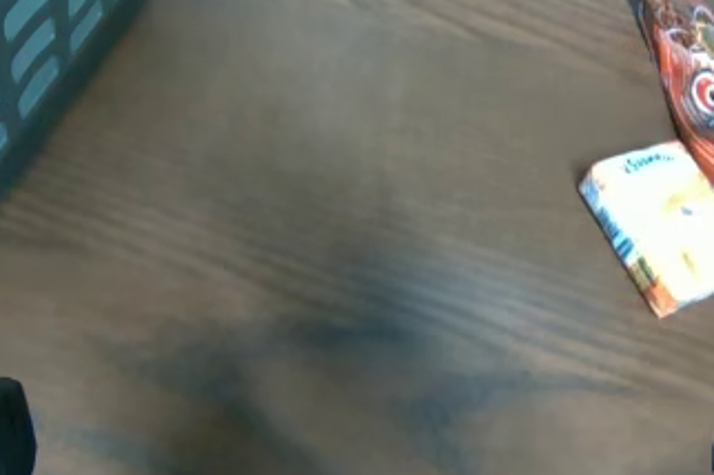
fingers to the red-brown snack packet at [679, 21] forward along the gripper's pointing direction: 34.2 centimeters
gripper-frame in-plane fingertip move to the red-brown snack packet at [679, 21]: right: 18.0 centimeters and down: 3.5 centimeters
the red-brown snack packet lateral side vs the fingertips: right
